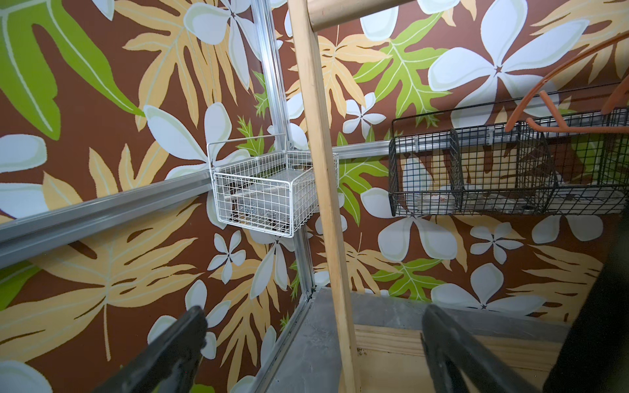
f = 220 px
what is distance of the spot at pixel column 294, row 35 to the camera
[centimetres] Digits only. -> 21.9
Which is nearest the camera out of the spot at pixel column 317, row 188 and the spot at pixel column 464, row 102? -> spot at pixel column 317, row 188
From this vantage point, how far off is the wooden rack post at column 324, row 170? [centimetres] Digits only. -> 25.1
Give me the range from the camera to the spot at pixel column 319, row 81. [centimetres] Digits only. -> 23.9
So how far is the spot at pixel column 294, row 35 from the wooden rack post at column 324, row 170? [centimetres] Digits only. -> 13.0
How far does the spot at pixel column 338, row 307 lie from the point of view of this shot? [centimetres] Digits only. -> 30.4
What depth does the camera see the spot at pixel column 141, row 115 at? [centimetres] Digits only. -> 29.8
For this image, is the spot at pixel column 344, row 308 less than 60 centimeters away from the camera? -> yep
